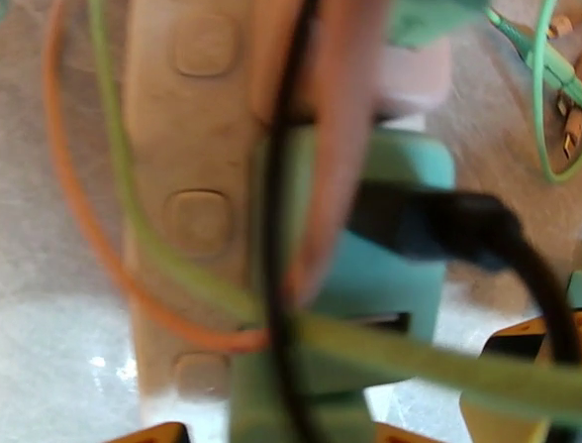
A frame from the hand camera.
Q: Who is nearer to the camera, the point at <197, 18> or the point at <397, 63>?
A: The point at <397, 63>
Q: Who is nearer to the camera, the point at <453, 294> or the point at <198, 164>?
A: The point at <198, 164>
Q: Who is nearer to the camera, the point at <395, 282> or the point at <225, 84>?
A: The point at <395, 282>
Q: distance from camera to the point at <414, 442>?
A: 7.6 centimeters
